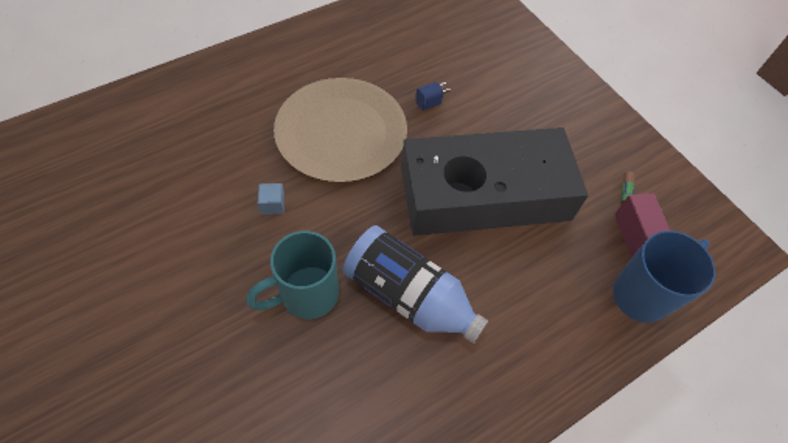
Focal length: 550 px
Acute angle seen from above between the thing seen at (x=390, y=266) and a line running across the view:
36 deg
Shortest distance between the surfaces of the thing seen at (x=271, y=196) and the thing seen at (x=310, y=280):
8.1 centimetres
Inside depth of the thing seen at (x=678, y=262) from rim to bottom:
9.2 centimetres
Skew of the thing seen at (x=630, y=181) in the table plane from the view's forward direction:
13 deg
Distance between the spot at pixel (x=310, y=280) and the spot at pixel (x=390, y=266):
11.4 centimetres
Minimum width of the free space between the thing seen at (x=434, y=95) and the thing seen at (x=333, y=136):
3.1 centimetres
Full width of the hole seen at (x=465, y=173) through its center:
5.4 centimetres
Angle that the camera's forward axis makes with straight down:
30 deg
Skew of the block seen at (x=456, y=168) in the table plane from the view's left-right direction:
7 deg
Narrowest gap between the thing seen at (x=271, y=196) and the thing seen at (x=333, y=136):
3.4 centimetres
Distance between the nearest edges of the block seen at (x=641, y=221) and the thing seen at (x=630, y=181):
0.8 centimetres
